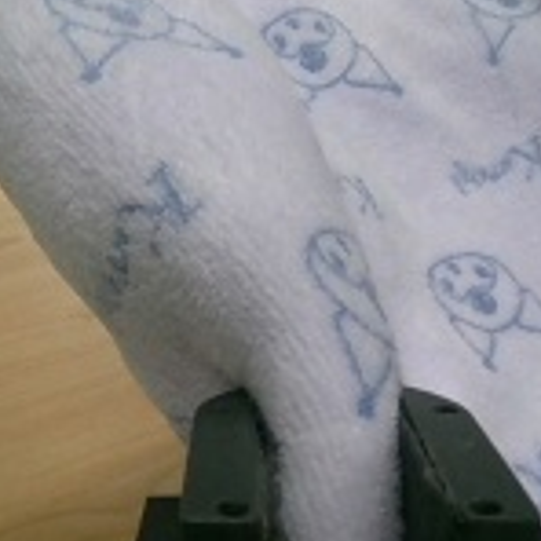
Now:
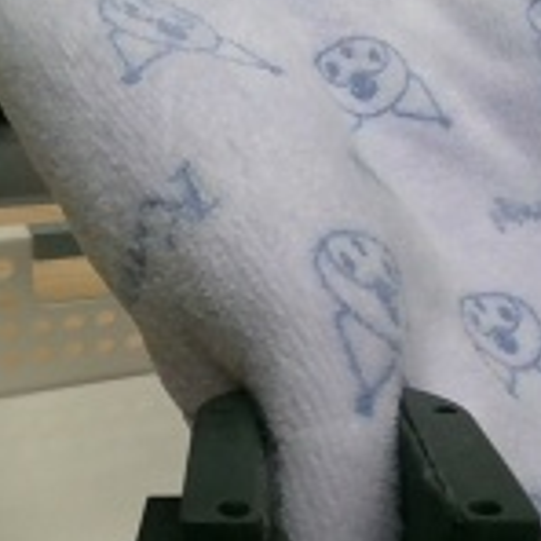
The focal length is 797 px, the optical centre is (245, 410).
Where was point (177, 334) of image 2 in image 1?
moved
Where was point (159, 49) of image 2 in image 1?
moved
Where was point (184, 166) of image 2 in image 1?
moved
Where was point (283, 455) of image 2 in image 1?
moved
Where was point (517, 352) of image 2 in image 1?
moved
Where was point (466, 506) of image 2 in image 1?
on the gripper
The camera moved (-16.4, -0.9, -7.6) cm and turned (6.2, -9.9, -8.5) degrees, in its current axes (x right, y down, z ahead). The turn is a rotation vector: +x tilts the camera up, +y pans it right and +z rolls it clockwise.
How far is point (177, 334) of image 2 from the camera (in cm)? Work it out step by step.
In image 1: it moved, so can't triangulate
Depth by eye ≈ 10.2 cm
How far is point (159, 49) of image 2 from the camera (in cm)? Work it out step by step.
In image 1: it moved, so can't triangulate
Depth by eye ≈ 10.2 cm
